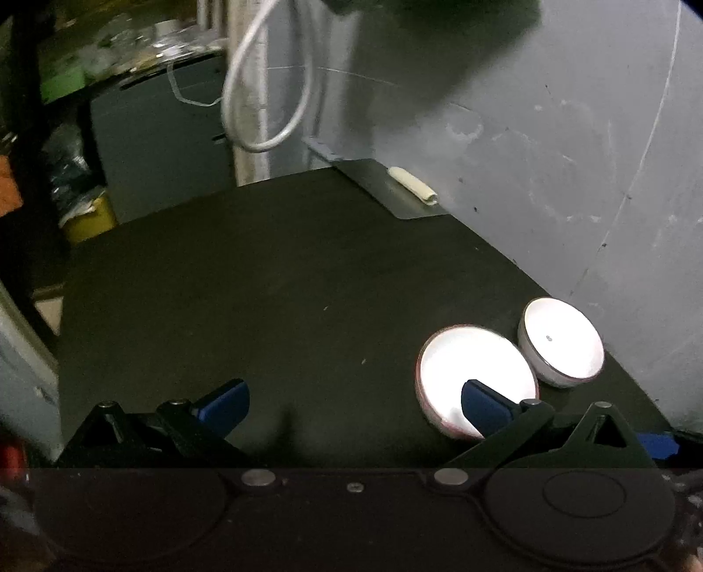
From the lens, the grey wall at x=549, y=176 is about 11 in away.
Looking through the camera, the cream roll at x=413, y=187 is about 17 in away.
From the grey wall at x=549, y=176 to the cream roll at x=413, y=187 it is 8 in.
The range from the camera to the metal sheet at x=387, y=189 is 17 in.
From the viewpoint of this photo, the dark tabletop at x=264, y=286 is 11 in away.
From the viewpoint of this photo, pixel x=436, y=388 is 8 in away.
Pixel x=378, y=100 appears at a camera distance of 17 in.
The nearer to the camera, of pixel x=378, y=240 and pixel x=406, y=293, is pixel x=406, y=293.
